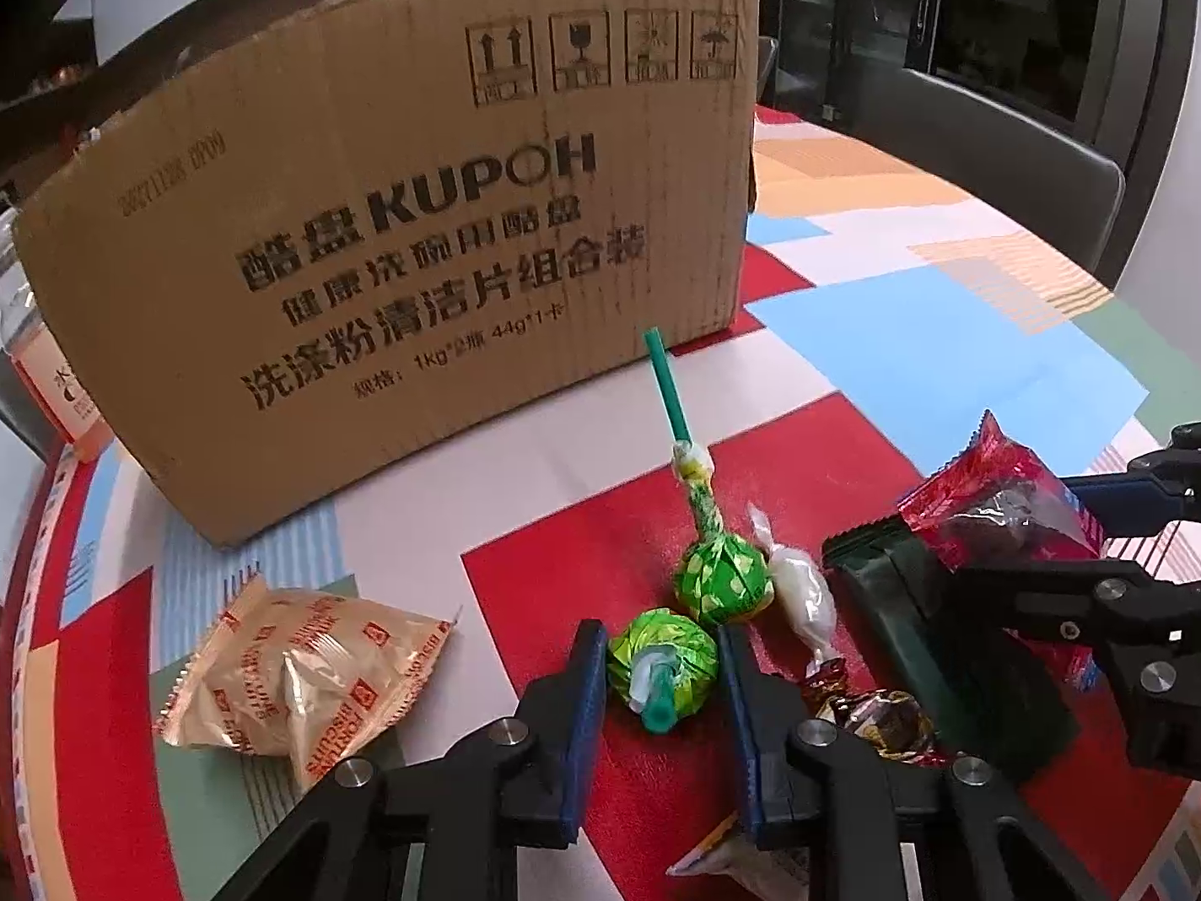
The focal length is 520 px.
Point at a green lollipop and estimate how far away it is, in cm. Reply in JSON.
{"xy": [664, 661], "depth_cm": 10.6}
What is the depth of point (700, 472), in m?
0.123
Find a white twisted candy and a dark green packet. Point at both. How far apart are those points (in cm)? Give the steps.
White twisted candy: at (803, 594), depth ≈ 12.4 cm
Dark green packet: at (938, 632), depth ≈ 12.4 cm
Gap in the image plane ≈ 4.2 cm
Depth gap = 12.4 - 12.4 = 0.0 cm
Distance = sqrt(gap in the image plane^2 + depth gap^2) = sqrt(4.2^2 + 0.0^2) = 4.2 cm
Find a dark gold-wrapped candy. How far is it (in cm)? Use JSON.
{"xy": [879, 720], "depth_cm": 10.6}
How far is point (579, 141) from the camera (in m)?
0.117
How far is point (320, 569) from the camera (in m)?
0.147
